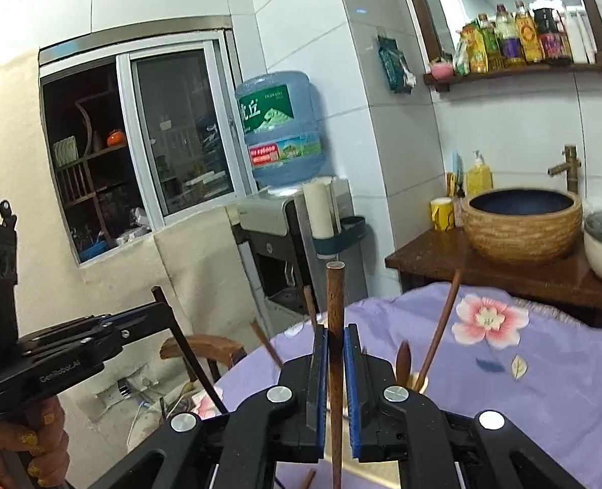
| estimated depth of the spot at pixel (338, 127) (metres) | 1.009 |
| the spot at pixel (410, 4) vs the spot at pixel (526, 116) farther | spot at pixel (410, 4) |
| distance from the spot at pixel (338, 127) to the spot at pixel (429, 255) (metres) | 0.525 |
| range to the spot at pixel (285, 214) (metres) | 0.934 |
| distance from camera to the spot at pixel (422, 251) (metres) | 0.943 |
| the spot at pixel (387, 215) depth value (metres) | 0.992 |
